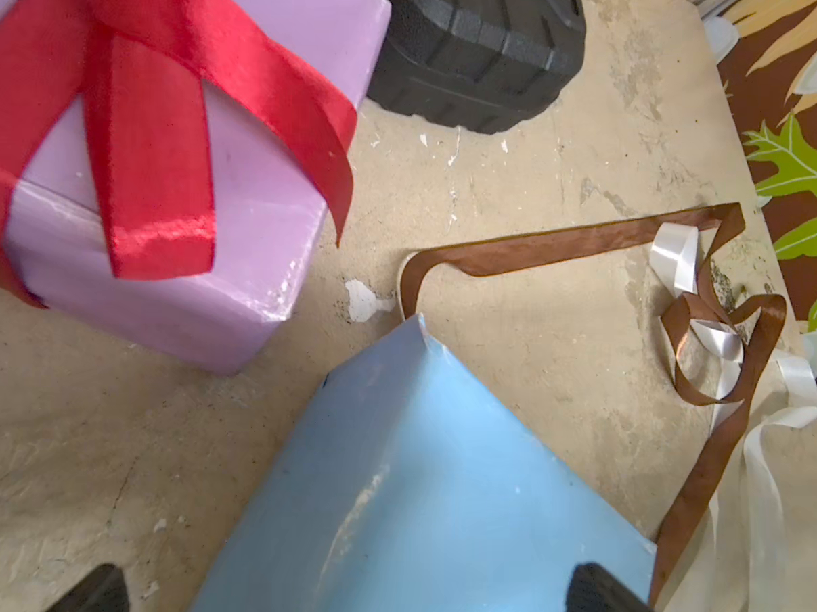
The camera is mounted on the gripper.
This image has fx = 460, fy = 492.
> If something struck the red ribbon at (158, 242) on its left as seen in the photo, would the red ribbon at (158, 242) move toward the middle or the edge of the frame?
the middle
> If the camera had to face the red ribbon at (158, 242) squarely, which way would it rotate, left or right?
left
